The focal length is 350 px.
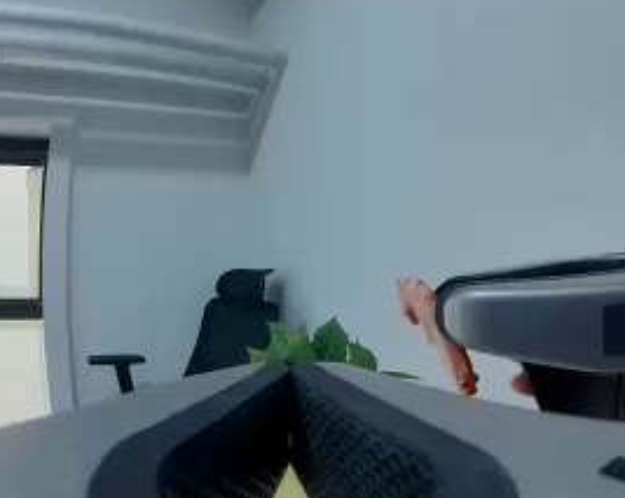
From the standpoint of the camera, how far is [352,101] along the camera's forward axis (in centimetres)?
115.7

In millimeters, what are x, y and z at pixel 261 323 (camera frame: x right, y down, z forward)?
(-214, 320, 1484)

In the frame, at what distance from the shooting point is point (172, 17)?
1.534 metres

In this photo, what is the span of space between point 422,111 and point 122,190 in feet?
4.554

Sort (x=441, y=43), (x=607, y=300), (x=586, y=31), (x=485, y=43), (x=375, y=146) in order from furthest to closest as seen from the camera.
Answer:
(x=375, y=146), (x=441, y=43), (x=485, y=43), (x=586, y=31), (x=607, y=300)

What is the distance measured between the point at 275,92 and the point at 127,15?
2.922 ft

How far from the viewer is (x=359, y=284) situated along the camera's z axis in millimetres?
1199

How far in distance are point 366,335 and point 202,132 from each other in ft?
4.344

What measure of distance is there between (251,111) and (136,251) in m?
0.956

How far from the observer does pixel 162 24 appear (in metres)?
1.155

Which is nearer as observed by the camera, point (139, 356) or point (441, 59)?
point (441, 59)

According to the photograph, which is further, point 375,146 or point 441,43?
point 375,146

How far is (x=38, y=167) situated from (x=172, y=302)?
41.13 inches

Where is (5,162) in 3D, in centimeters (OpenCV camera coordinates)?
(-161.2, -40.3, 143.5)

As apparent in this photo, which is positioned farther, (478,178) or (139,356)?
(139,356)

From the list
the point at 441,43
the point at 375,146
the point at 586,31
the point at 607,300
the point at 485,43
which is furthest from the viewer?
the point at 375,146

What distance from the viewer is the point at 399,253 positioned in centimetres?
104.9

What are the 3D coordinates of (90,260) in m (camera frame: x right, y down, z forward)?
(-1.030, 0.081, 1.476)

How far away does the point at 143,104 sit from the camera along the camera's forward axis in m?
1.584

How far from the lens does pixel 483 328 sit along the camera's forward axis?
13.0 cm

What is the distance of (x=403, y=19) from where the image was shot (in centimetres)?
93.0

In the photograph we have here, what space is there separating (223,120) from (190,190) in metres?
0.446

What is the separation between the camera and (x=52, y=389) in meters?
1.360
